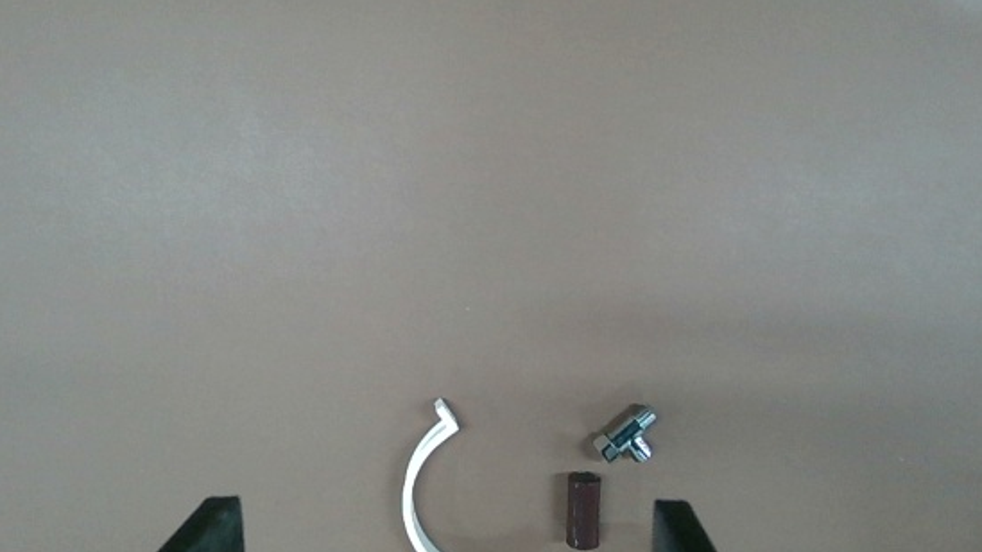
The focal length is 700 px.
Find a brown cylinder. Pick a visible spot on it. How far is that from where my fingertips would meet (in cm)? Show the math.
Where the fingertips would meet: at (447, 539), depth ≈ 16.4 cm
Brown cylinder: at (583, 509), depth ≈ 60.6 cm
Ahead = object depth - fingertip depth = 60.6 - 16.4 = 44.2 cm
Right of the fingertips ≈ 9.1 cm
Down from the fingertips ≈ 14.2 cm
Straight-line distance = sqrt(ahead^2 + right^2 + down^2) = sqrt(44.2^2 + 9.1^2 + 14.2^2) = 47.3 cm
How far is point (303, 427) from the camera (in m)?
0.609
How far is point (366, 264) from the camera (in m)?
0.604
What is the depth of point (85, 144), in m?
0.584
